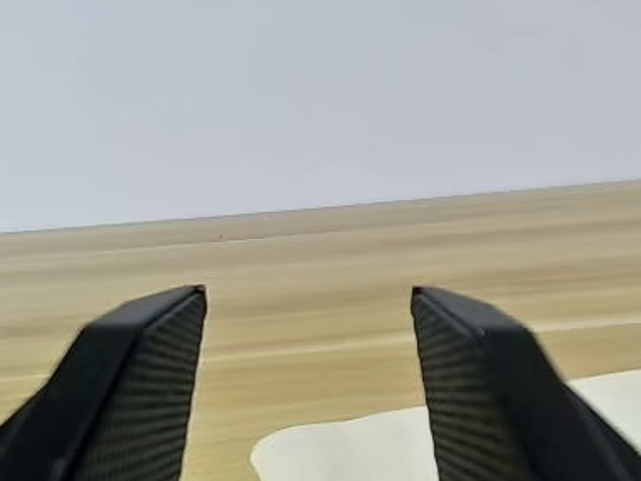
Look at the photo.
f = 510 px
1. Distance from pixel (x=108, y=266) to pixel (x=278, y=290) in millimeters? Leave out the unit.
168
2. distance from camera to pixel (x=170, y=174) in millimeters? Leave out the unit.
550
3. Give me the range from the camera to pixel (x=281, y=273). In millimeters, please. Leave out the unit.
407
